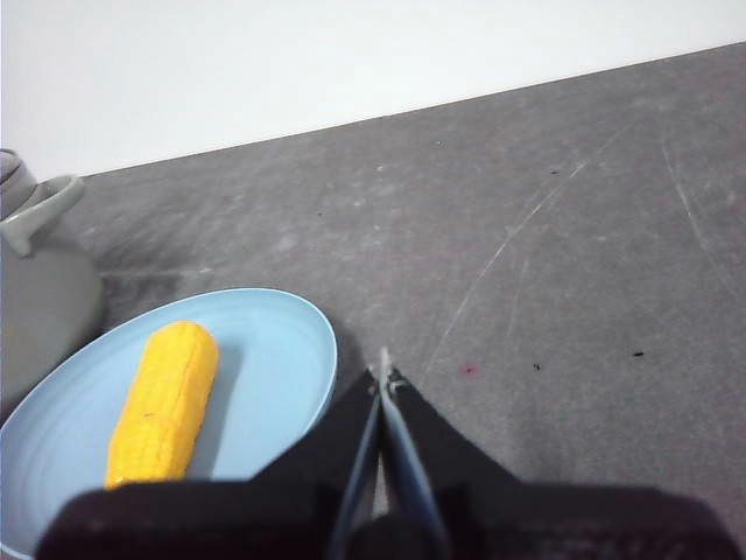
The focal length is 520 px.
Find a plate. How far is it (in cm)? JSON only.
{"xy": [286, 350], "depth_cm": 34.0}
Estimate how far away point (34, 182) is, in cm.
36.0
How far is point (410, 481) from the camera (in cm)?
8.8
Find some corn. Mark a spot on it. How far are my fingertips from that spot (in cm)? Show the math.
Where the fingertips would meet: at (382, 379), depth ≈ 13.4 cm
Corn: at (163, 403), depth ≈ 27.2 cm
Forward = object depth − fingertip depth = 27.2 − 13.4 = 13.8 cm
Right of the fingertips ≈ -11.3 cm
Down from the fingertips ≈ 3.8 cm
Straight-line distance = √(forward² + right² + down²) = √(13.8² + (-11.3)² + 3.8²) = 18.2 cm
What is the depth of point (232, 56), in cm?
71.8
